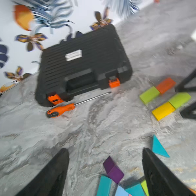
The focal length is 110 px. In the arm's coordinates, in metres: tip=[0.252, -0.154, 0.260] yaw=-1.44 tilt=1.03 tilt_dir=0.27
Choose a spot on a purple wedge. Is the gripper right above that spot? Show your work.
Purple wedge: pixel (112, 169)
Spot straight below the gripper: (125, 161)
Gap right in the image ≈ -0.033 m
Gap up in the image ≈ -0.018 m
Image right, in the arm's axes = (cos(yaw), sin(yaw)) = (cos(-1.44), sin(-1.44)) = (0.130, -0.991)
Image up, in the arm's axes = (-sin(yaw), cos(yaw)) = (0.991, 0.130)
Move = gap right × image right + gap up × image up = -0.033 × (0.130, -0.991) + (-0.018) × (0.991, 0.130) = (-0.022, 0.030) m
Goal = tip + move = (0.252, -0.154) + (-0.022, 0.030) = (0.230, -0.124) m
Distance to move = √((-0.022)² + 0.030²) = 0.037 m
Lined up (within 0.02 m)? 0.037 ≥ 0.02, so no
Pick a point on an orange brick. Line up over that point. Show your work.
Orange brick: pixel (165, 85)
Spot straight below the gripper: (125, 161)
Gap right in the image ≈ 0.154 m
Gap up in the image ≈ 0.206 m
Image right, in the arm's axes = (cos(yaw), sin(yaw)) = (cos(-1.44), sin(-1.44)) = (0.130, -0.991)
Image up, in the arm's axes = (-sin(yaw), cos(yaw)) = (0.991, 0.130)
Move = gap right × image right + gap up × image up = 0.154 × (0.130, -0.991) + 0.206 × (0.991, 0.130) = (0.224, -0.126) m
Goal = tip + move = (0.252, -0.154) + (0.224, -0.126) = (0.476, -0.280) m
Distance to move = √(0.224² + (-0.126)²) = 0.257 m
Lined up before the move (within 0.02 m)? 0.257 ≥ 0.02, so no
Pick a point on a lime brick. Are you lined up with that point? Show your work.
Lime brick: pixel (149, 94)
Spot straight below the gripper: (125, 161)
Gap right in the image ≈ 0.098 m
Gap up in the image ≈ 0.180 m
Image right, in the arm's axes = (cos(yaw), sin(yaw)) = (cos(-1.44), sin(-1.44)) = (0.130, -0.991)
Image up, in the arm's axes = (-sin(yaw), cos(yaw)) = (0.991, 0.130)
Move = gap right × image right + gap up × image up = 0.098 × (0.130, -0.991) + 0.180 × (0.991, 0.130) = (0.191, -0.074) m
Goal = tip + move = (0.252, -0.154) + (0.191, -0.074) = (0.443, -0.228) m
Distance to move = √(0.191² + (-0.074)²) = 0.205 m
Lined up (within 0.02 m)? 0.205 ≥ 0.02, so no
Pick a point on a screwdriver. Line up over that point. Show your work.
Screwdriver: pixel (61, 110)
Spot straight below the gripper: (125, 161)
Gap right in the image ≈ -0.223 m
Gap up in the image ≈ 0.155 m
Image right, in the arm's axes = (cos(yaw), sin(yaw)) = (cos(-1.44), sin(-1.44)) = (0.130, -0.991)
Image up, in the arm's axes = (-sin(yaw), cos(yaw)) = (0.991, 0.130)
Move = gap right × image right + gap up × image up = -0.223 × (0.130, -0.991) + 0.155 × (0.991, 0.130) = (0.125, 0.241) m
Goal = tip + move = (0.252, -0.154) + (0.125, 0.241) = (0.377, 0.087) m
Distance to move = √(0.125² + 0.241²) = 0.271 m
Lined up before the move (within 0.02 m)? 0.271 ≥ 0.02, so no
